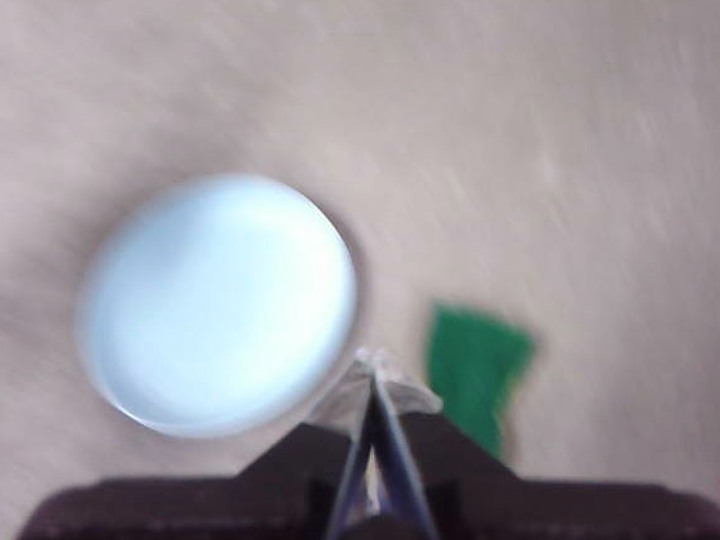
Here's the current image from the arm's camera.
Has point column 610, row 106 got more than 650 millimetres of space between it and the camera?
No

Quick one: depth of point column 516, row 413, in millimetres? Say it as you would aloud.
Three hundred sixty millimetres

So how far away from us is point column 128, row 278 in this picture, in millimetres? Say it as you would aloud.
Four hundred fifty-one millimetres

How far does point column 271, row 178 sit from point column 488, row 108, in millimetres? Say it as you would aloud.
One hundred ninety-five millimetres

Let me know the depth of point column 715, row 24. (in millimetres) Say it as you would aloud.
Four hundred seventy-nine millimetres

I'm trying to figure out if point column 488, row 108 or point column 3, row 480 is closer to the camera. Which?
Point column 3, row 480

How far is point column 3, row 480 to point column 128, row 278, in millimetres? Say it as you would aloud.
One hundred sixty-three millimetres

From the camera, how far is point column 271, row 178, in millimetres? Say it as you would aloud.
Four hundred eighty-four millimetres

